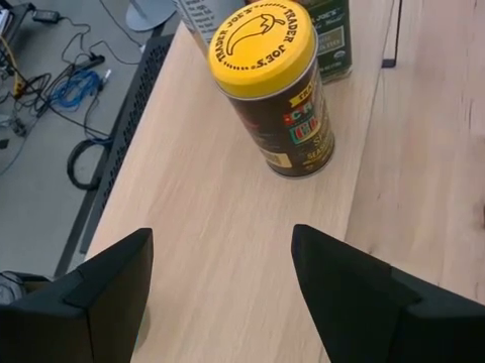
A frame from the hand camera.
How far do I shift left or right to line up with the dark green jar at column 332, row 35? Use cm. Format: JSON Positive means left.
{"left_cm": -7.2}
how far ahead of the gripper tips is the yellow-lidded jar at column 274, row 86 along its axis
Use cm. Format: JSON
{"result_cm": 5.1}
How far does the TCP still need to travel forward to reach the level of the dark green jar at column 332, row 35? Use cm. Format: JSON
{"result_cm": 12.3}
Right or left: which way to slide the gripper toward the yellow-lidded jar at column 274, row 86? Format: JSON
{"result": "right"}
